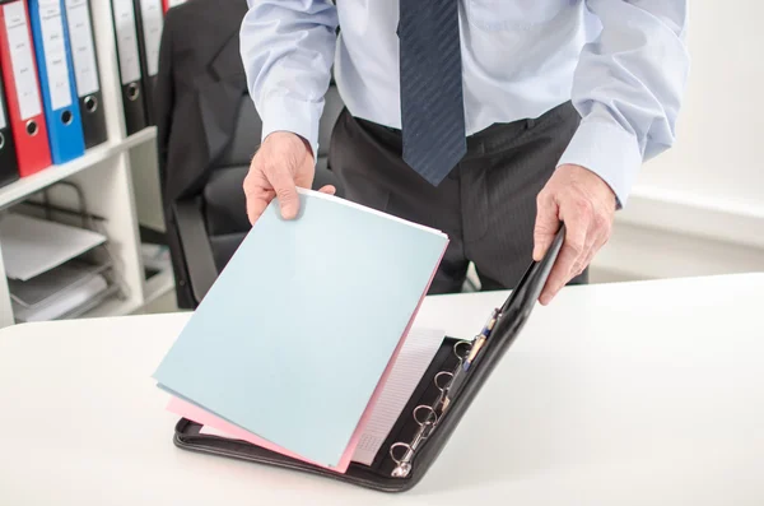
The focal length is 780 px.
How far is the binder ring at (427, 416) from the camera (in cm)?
93.1
